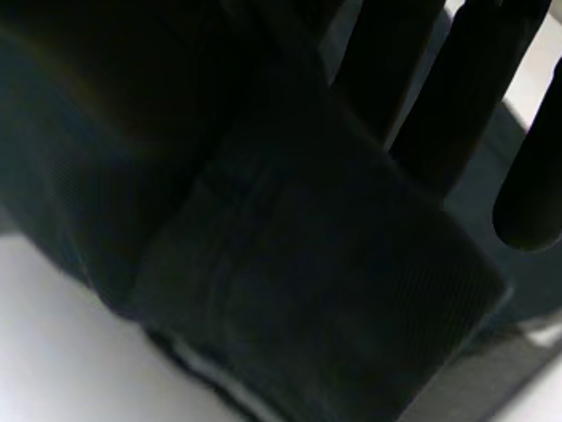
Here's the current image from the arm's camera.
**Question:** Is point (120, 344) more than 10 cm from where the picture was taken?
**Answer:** yes

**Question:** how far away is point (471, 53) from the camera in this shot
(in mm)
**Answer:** 128 mm

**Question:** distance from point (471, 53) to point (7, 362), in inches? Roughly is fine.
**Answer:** 7 in

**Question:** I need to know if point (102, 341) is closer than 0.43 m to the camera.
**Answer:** yes

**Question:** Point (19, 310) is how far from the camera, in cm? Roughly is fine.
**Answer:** 24 cm

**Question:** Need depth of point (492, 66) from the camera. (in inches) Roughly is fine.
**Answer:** 5 in

